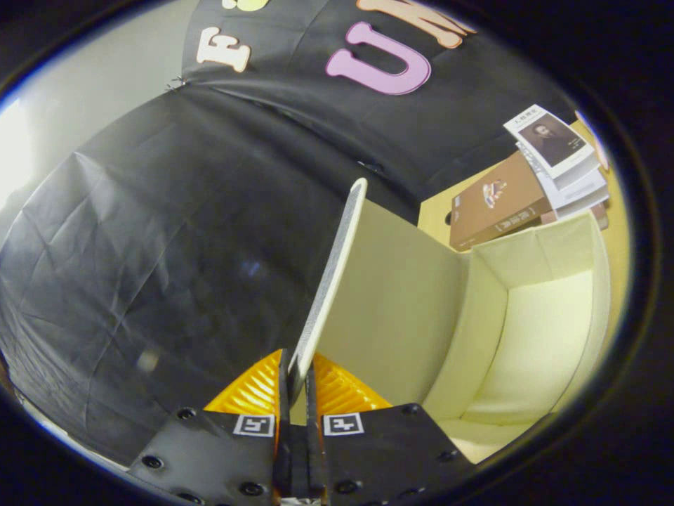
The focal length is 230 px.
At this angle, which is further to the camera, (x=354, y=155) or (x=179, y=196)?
(x=354, y=155)

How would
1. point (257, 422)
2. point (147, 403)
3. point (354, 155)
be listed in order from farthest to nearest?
point (354, 155) > point (147, 403) > point (257, 422)

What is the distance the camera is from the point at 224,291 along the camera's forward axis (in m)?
0.519

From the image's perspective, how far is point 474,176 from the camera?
0.684m

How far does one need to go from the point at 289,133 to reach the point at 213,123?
0.305 metres

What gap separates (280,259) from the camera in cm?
61.9

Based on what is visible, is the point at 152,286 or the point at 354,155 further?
the point at 354,155

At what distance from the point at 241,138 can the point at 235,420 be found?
88.2 centimetres

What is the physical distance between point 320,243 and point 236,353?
42.7 centimetres

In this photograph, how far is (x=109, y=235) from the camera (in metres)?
0.389

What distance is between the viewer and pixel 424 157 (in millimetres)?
812

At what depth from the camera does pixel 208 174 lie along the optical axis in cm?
58.8

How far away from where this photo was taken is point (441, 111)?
0.586 m

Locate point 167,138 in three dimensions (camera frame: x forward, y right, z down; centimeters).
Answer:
(54.7, -56.6, -48.3)

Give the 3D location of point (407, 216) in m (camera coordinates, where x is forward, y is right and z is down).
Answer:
(0.923, 0.298, -0.172)

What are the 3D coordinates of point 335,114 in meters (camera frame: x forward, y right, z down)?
(0.775, 0.020, -0.638)

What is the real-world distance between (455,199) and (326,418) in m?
0.711

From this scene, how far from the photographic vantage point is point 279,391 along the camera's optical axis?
8.6 centimetres

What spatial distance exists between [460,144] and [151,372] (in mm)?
1260

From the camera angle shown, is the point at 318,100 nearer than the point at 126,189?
No

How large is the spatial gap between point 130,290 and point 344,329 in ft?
1.827

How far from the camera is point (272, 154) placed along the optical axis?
28.30 inches

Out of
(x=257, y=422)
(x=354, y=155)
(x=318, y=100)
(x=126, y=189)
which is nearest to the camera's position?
(x=257, y=422)
